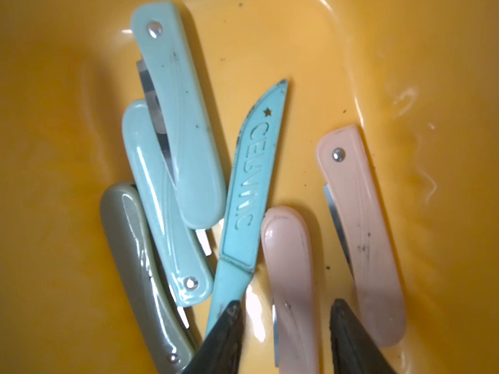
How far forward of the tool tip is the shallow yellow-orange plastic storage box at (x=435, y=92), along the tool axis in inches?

0.6 in.

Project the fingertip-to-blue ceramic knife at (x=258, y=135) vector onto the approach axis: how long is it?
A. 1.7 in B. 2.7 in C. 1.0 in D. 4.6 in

A

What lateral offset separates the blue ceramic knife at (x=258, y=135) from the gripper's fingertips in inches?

0.5 in left.

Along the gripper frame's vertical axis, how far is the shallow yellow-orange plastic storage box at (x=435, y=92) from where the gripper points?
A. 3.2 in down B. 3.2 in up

B

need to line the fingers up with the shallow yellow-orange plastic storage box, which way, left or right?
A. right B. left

A

